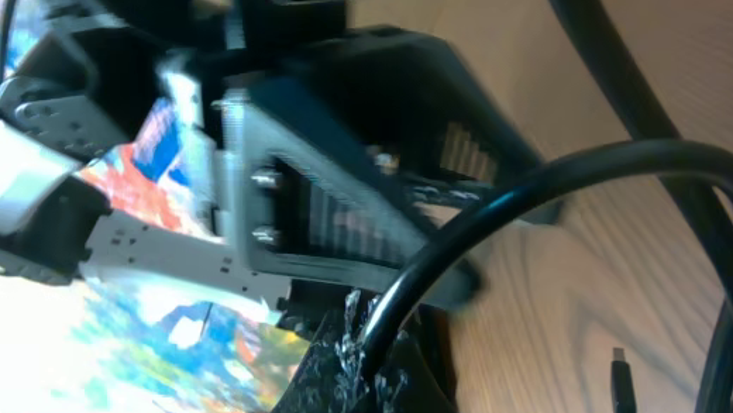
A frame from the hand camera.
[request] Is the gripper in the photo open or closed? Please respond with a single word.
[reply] Open
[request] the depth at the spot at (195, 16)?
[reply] The spot at (195, 16) is at a depth of 18.1 centimeters.
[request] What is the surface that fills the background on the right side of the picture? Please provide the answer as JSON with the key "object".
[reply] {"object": "a brown surface with a wood-grain appearance"}
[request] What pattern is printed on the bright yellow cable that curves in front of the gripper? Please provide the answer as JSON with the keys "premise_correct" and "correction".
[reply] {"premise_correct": false, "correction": "The cable curving in front of the gripper is plain black, not bright yellow, and no printed pattern is visible on it."}
